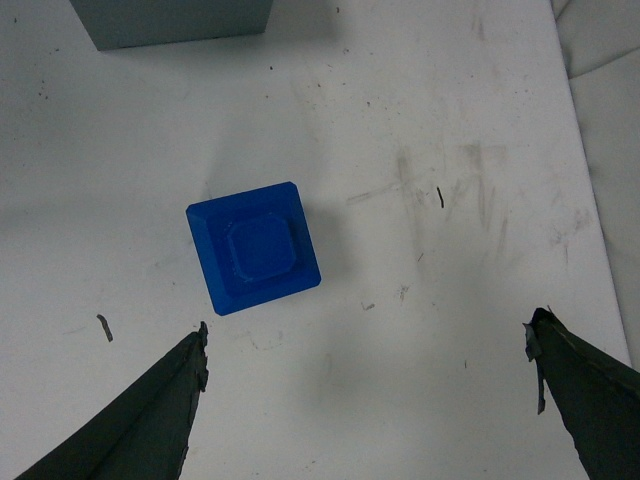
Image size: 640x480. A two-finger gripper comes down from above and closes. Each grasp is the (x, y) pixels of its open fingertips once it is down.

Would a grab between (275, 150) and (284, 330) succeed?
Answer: Yes

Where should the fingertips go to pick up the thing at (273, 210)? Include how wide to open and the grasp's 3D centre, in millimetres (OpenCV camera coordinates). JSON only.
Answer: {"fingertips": [[171, 269], [325, 226]], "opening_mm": 68, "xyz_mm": [-29, 1, 172]}

